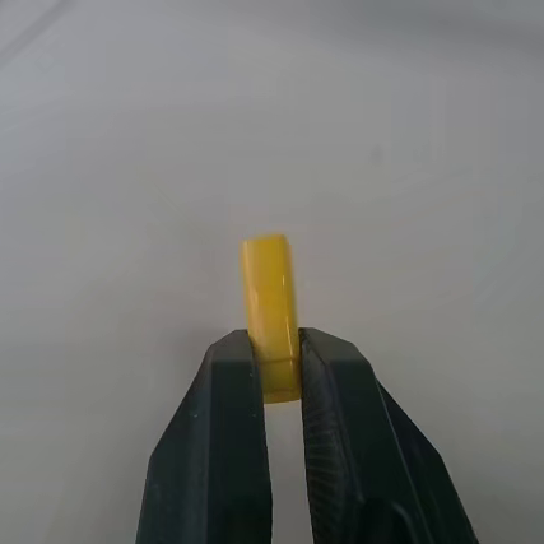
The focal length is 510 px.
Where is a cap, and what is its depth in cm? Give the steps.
Position in the image: (269, 302)
Edge pixels: (263, 236), (281, 402)
Apparent span = √((281 - 263)² + (402 - 236)²) = 167 px
True span ≈ 3.1 cm
Distance from the camera = focal length × true span / apparent span = 510 × 3.1 / 167 = 9.5 cm
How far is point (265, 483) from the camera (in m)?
0.060
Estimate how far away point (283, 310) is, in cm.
9.3
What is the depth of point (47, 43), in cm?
19.9
